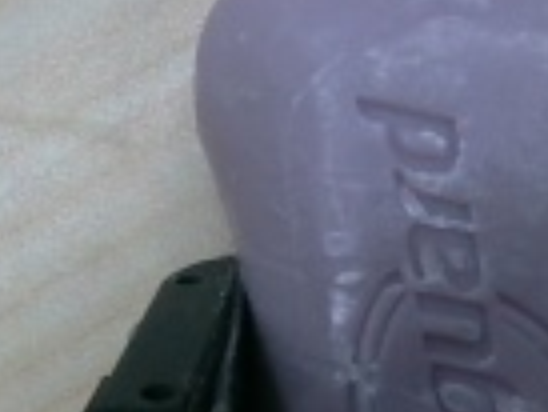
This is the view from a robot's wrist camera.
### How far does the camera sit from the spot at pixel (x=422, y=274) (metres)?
0.077

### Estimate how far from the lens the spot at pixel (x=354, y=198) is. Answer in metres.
0.078

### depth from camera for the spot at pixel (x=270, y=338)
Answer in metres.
0.084

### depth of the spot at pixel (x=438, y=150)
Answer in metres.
0.076

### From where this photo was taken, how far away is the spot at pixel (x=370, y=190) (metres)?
0.077

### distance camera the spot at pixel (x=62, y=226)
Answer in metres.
0.110

